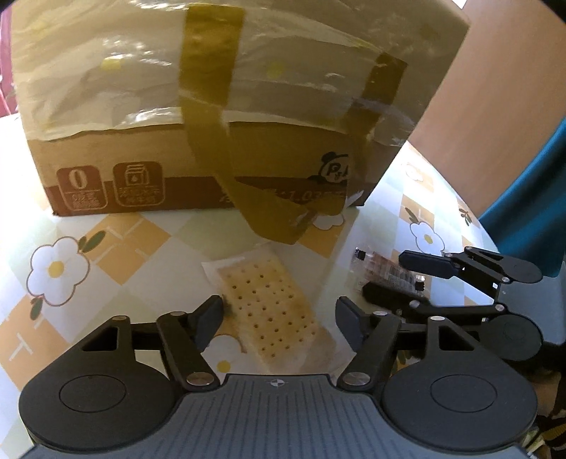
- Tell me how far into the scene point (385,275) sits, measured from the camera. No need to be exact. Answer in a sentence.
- Looking through the camera, point (385,275) is about 218 millimetres away.
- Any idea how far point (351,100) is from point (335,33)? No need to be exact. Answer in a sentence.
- distance from point (351,100) to point (335,33) is roughly 49 millimetres
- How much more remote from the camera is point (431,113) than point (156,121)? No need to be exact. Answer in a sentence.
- The depth gap between point (156,121) and the farther point (431,113) is 322 millimetres.
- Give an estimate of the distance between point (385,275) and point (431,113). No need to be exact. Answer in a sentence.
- In the real scene, point (385,275) and point (431,113) are separated by 437 millimetres, point to point.
